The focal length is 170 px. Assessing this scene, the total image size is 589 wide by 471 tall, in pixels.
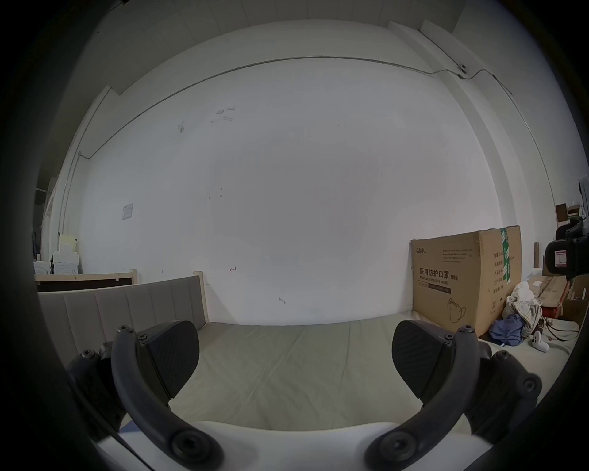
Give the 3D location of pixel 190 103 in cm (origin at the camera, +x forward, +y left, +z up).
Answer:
(139.1, 121.2, 154.4)

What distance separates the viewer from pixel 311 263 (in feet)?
3.65

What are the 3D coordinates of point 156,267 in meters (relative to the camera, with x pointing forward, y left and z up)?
(1.218, 1.231, -0.278)

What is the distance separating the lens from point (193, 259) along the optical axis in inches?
46.87

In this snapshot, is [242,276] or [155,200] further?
[155,200]

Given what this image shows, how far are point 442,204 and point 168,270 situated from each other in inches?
91.61

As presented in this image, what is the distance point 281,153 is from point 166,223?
1.14 metres

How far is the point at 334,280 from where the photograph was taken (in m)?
1.09

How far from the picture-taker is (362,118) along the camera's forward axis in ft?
3.86

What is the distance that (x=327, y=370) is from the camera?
1.756 feet

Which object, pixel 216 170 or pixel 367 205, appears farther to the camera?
pixel 216 170

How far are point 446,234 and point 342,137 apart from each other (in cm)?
112.0

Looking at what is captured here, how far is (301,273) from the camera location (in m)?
1.11

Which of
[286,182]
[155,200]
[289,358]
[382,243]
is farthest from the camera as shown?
[155,200]

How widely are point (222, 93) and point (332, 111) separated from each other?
1.21 metres

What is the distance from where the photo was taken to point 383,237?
1.08 metres

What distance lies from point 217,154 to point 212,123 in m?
0.42

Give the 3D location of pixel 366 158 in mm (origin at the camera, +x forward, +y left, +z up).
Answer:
(1143, -529, 577)

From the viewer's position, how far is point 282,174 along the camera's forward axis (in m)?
1.19

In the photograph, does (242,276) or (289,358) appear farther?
(242,276)

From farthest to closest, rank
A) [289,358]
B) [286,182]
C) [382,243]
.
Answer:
[286,182] > [382,243] > [289,358]

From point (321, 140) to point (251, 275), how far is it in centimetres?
111.3

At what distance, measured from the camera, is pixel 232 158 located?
4.075 feet
